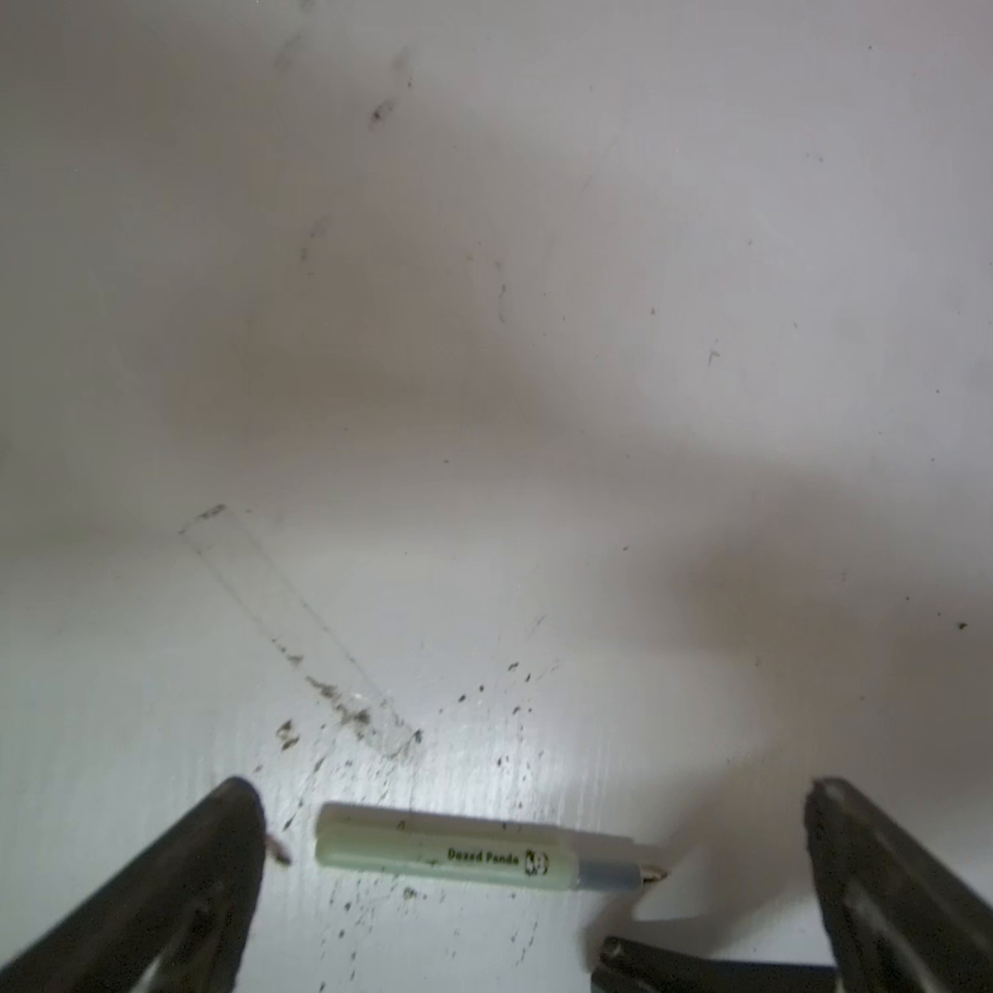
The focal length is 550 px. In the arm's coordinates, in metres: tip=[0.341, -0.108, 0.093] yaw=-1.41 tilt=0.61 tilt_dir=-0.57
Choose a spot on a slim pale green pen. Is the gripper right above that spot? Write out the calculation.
Slim pale green pen: at (520, 860)
Where the gripper would land: (430, 670)
Gap right in the image ≈ 0.029 m
Gap up in the image ≈ -0.063 m
Image right, in the arm's axes = (cos(yaw), sin(yaw)) = (cos(-1.41), sin(-1.41)) = (0.160, -0.987)
Image up, in the arm's axes = (-sin(yaw), cos(yaw)) = (0.987, 0.160)
Move = gap right · image right + gap up · image up = 0.029 · (0.160, -0.987) + (-0.063) · (0.987, 0.160) = (-0.058, -0.039) m
Goal = tip + move = (0.341, -0.108) + (-0.058, -0.039) = (0.283, -0.147) m
Distance to move = √((-0.058)² + (-0.039)²) = 0.070 m
Lined up (within 0.02 m)? 0.070 ≥ 0.02, so no
